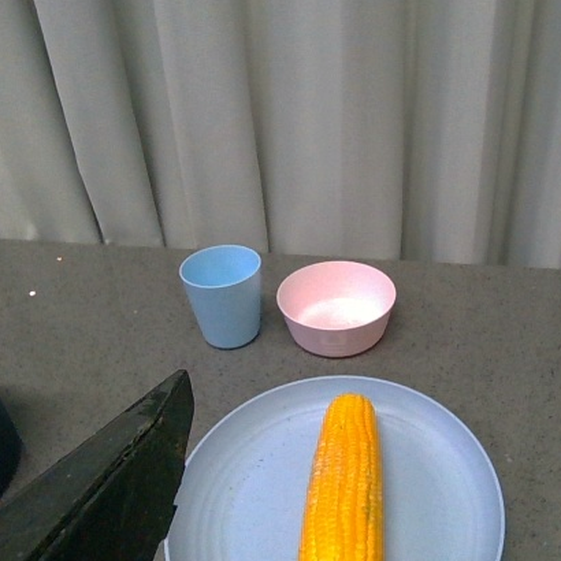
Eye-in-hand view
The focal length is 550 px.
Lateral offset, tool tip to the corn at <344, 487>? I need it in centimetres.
2.0 cm left
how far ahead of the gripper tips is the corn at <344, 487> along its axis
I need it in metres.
About 0.152 m
